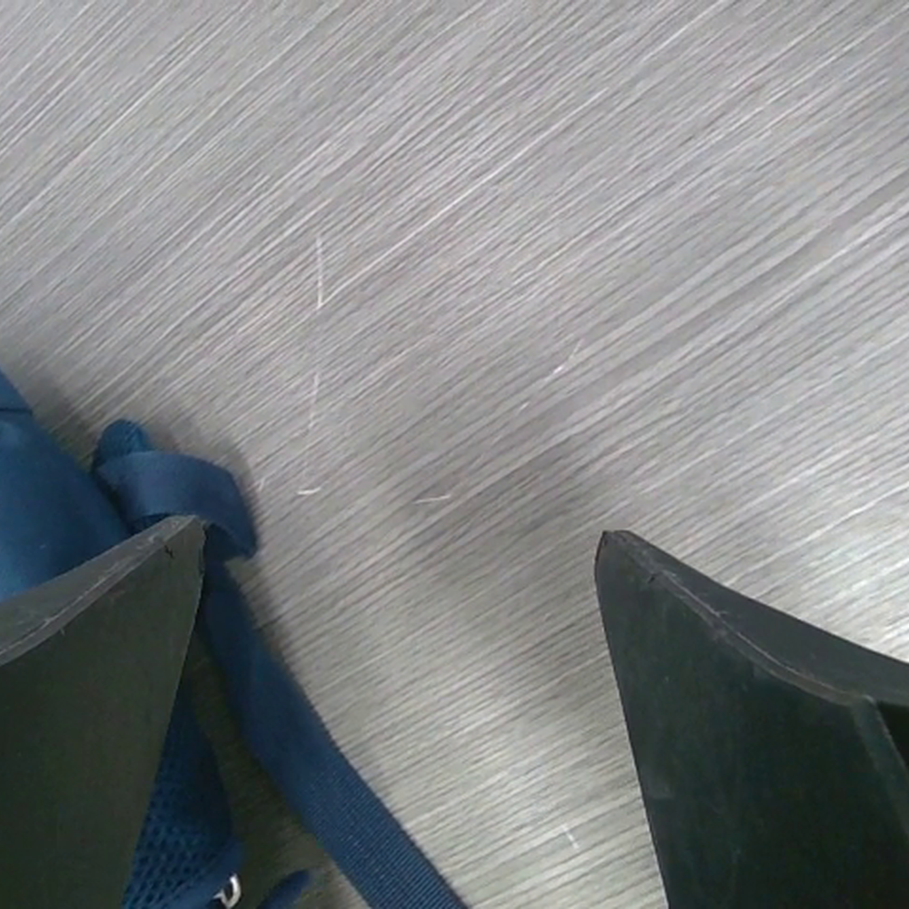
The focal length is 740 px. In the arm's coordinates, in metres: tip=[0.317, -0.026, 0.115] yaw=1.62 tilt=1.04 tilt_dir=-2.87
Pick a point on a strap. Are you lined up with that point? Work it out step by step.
Strap: pixel (152, 483)
Where the gripper would land if lowered vertically: (510, 545)
Offset right in the image ≈ -0.120 m
Offset up in the image ≈ 0.020 m
Image right, in the arm's axes = (cos(yaw), sin(yaw)) = (cos(1.62), sin(1.62)) = (-0.049, 0.999)
Image up, in the arm's axes = (-sin(yaw), cos(yaw)) = (-0.999, -0.049)
Move = offset right * image right + offset up * image up = -0.120 * (-0.049, 0.999) + 0.020 * (-0.999, -0.049) = (-0.014, -0.121) m
Goal = tip + move = (0.317, -0.026) + (-0.014, -0.121) = (0.303, -0.147) m
Distance to move = sqrt((-0.014)^2 + (-0.121)^2) = 0.122 m
Lined up (within 0.02 m)? 0.122 >= 0.02, so no
